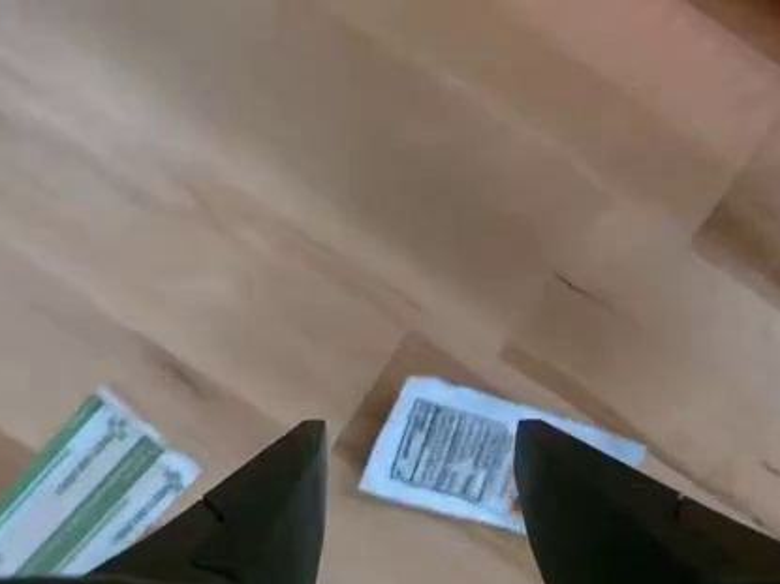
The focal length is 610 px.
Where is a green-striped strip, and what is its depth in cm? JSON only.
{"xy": [70, 492], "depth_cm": 16.1}
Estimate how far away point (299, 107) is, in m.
0.144
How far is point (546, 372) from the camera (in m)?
0.151
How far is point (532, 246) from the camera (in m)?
0.146
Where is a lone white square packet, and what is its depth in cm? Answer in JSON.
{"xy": [459, 453], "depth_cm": 15.1}
